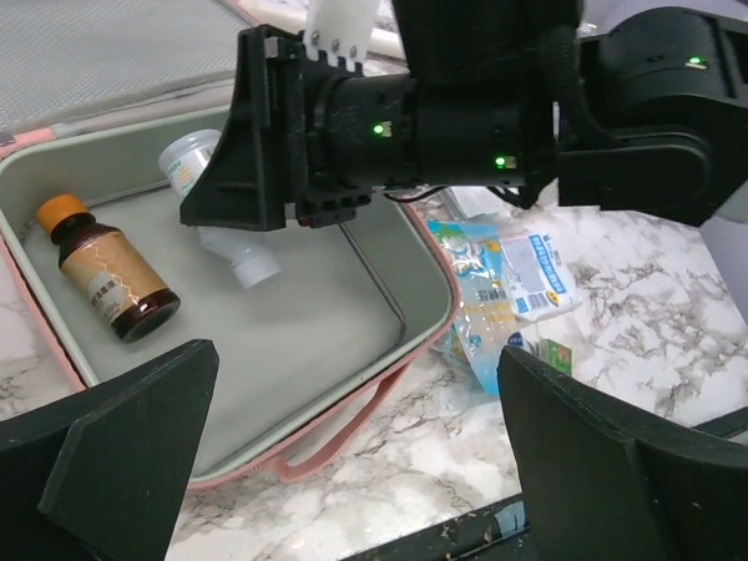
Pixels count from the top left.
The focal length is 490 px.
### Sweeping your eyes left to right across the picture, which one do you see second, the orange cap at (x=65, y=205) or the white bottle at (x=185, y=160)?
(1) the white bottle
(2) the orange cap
(1) the white bottle

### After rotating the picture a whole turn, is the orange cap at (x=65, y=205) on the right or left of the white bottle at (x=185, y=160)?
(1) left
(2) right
(1) left

